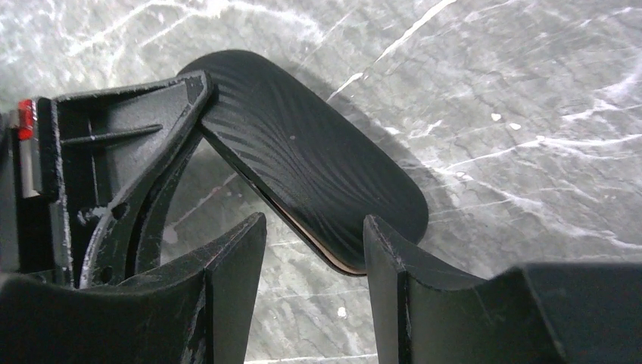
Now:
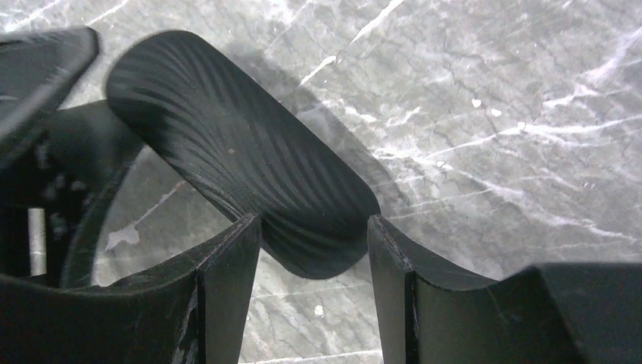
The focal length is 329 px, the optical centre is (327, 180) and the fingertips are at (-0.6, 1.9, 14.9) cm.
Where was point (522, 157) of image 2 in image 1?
[541, 169]
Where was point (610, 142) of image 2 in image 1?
[631, 156]
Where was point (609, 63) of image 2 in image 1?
[628, 79]
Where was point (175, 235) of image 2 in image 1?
[210, 236]
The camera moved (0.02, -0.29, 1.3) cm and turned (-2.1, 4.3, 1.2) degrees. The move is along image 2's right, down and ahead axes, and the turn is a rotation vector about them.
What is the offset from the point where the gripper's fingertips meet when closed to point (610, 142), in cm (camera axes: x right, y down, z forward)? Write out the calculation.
In image 1: (631, 156)
Lens distortion: small
Corrected for the turn = (631, 156) rotated by (2.1, -4.3, -1.2) degrees = (588, 140)
Parallax in x = 588 − 610 = -22 px
Pixels from centre = 588 − 327 = 261 px
Depth = (focal length × move right − pixels from centre × move ahead) ÷ parallax = (329 × 0.02 − 261 × 1.3) ÷ (-22) = (6.58 − 339.3) ÷ (-22) = -332.72 ÷ (-22) = 15.1 cm
Right of the camera ≈ 13.2 cm
Down from the camera ≈ -1.7 cm
From the fingertips = (right, down, depth) − fingertips = (13.2, -1.7, 15.1) − (-0.6, 1.9, 14.9) = (13.8, -3.6, 0.2) cm
If I closed now, would that point be between the fingertips? no
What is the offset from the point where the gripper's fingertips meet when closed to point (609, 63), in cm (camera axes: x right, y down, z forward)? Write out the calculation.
In image 1: (628, 79)
Lens distortion: small
Corrected for the turn = (628, 79) rotated by (2.1, -4.3, -1.2) degrees = (587, 67)
Parallax in x = 587 − 609 = -22 px
Pixels from centre = 587 − 327 = 260 px
Depth = (focal length × move right − pixels from centre × move ahead) ÷ parallax = (329 × 0.02 − 260 × 1.3) ÷ (-22) = (6.58 − 338) ÷ (-22) = -331.42 ÷ (-22) = 15.1 cm
Right of the camera ≈ 13.1 cm
Down from the camera ≈ -5.4 cm
From the fingertips = (right, down, depth) − fingertips = (13.1, -5.4, 15.1) − (-0.6, 1.9, 14.9) = (13.7, -7.3, 0.2) cm
If I closed now, would that point be between the fingertips? no
